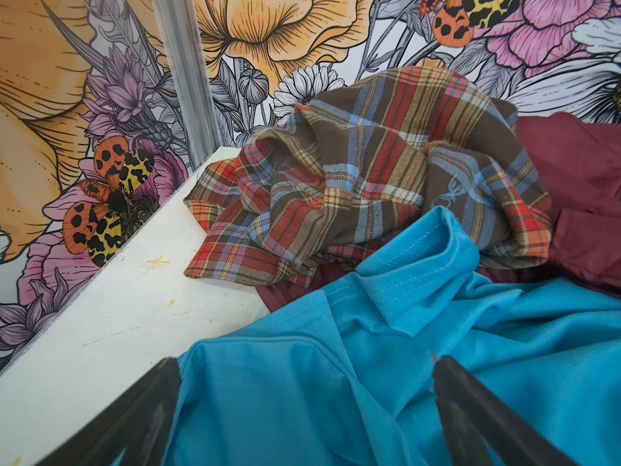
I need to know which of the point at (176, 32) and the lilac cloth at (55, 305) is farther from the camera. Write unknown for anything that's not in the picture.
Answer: unknown
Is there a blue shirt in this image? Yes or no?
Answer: yes
